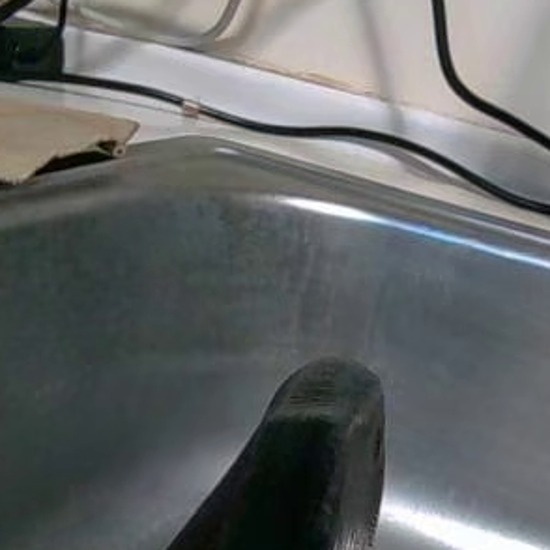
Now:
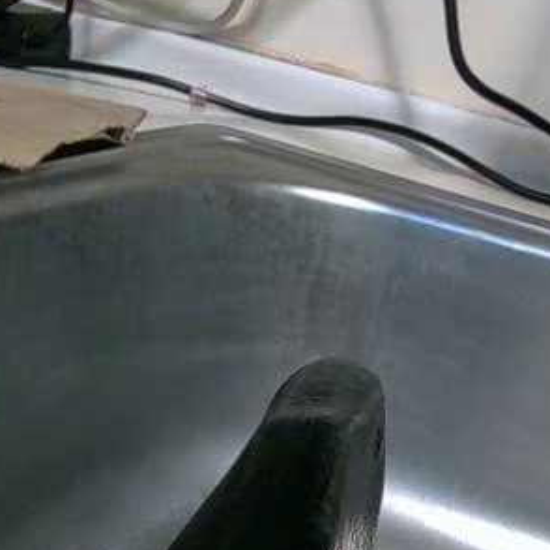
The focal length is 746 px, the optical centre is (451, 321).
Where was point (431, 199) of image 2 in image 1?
[422, 208]
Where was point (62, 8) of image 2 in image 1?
[55, 22]
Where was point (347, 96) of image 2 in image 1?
[339, 107]
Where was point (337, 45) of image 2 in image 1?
[329, 57]
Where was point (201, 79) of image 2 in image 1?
[193, 91]
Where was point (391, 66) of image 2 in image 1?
[382, 77]
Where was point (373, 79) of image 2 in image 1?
[364, 90]
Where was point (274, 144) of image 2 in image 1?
[266, 156]
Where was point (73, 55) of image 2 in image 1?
[66, 68]
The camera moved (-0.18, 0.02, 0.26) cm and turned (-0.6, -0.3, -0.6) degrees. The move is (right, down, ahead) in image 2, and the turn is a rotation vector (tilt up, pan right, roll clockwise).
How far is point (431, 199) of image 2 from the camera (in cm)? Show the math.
Match in image 1: (422, 208)
Lens distortion: small
Without the rotation = (422, 208) rotated by (0.6, 0.3, 0.6) degrees = (427, 200)
Shift in x = 427 - 431 = -4 px, too small to triangulate
Depth by eye: about 38.9 cm
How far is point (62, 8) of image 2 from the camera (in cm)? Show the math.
Match in image 1: (55, 22)
Lens distortion: small
Without the rotation = (55, 22) rotated by (0.6, 0.3, 0.6) degrees = (62, 10)
Shift in y = 10 - 8 = 2 px, too small to triangulate
Depth by eye: about 48.5 cm
